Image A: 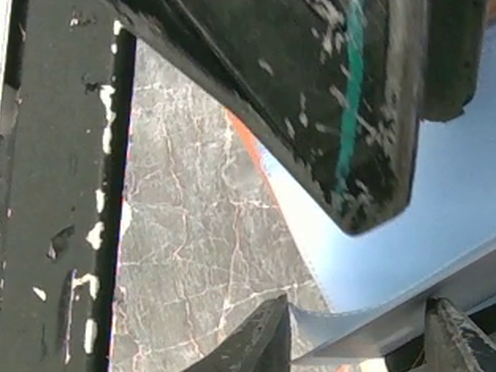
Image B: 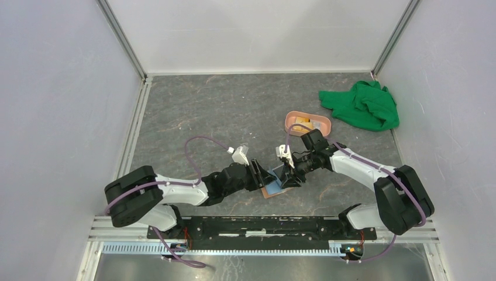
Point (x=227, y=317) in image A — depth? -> Approximately 0.22 meters
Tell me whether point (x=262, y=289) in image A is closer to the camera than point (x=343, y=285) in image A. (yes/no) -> No
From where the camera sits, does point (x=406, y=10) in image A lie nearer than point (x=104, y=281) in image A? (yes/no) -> Yes
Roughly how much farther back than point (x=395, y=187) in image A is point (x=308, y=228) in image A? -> Approximately 0.08 meters
